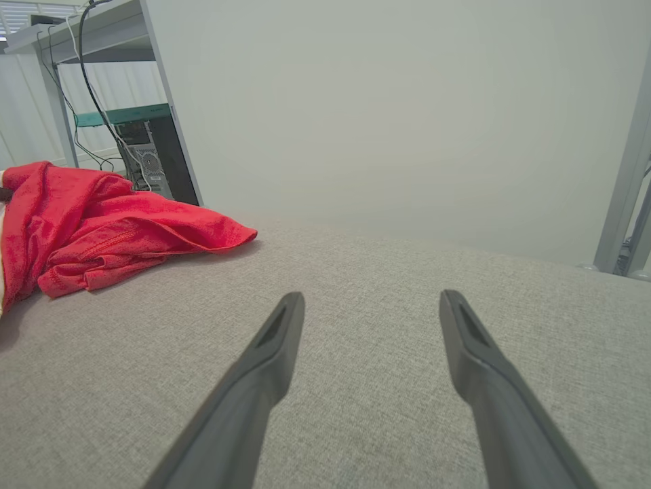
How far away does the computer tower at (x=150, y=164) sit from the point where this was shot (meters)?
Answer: about 1.516 meters
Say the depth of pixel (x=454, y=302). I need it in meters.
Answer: about 0.093 meters
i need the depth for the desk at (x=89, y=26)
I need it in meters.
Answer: about 0.965 meters
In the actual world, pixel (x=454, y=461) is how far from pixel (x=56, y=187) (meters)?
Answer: about 0.394 meters
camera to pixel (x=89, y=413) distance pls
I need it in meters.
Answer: about 0.180 meters
